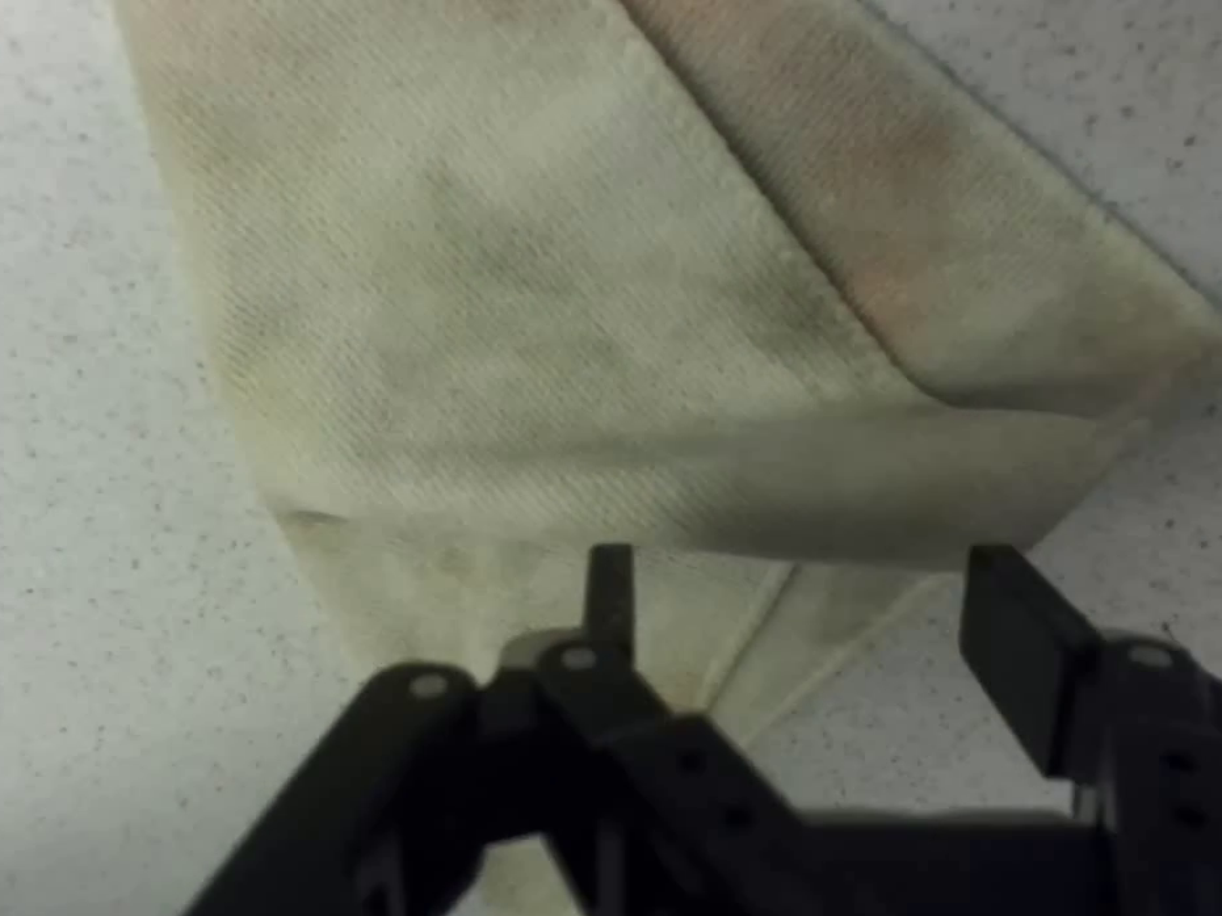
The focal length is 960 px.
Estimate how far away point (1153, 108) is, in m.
0.167
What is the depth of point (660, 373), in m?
0.204
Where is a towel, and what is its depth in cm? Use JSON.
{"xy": [650, 284], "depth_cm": 19.3}
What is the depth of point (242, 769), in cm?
29.3
